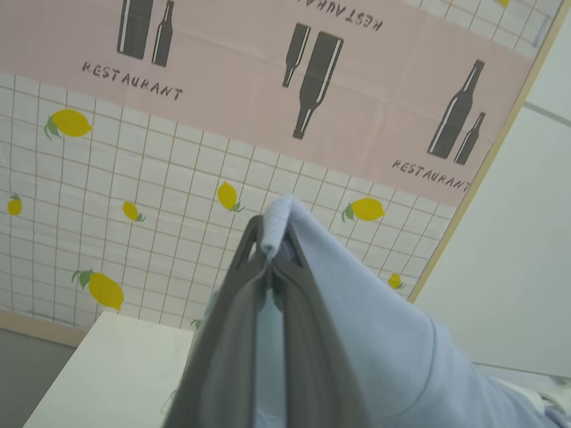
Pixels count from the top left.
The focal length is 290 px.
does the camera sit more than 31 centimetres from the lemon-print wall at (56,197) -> Yes.
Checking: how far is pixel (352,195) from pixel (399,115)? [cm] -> 17.3 centimetres.
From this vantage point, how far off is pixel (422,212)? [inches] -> 24.9 inches.
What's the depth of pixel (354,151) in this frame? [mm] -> 567 millimetres.
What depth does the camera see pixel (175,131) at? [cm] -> 51.1 centimetres.
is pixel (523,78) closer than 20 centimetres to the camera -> No.
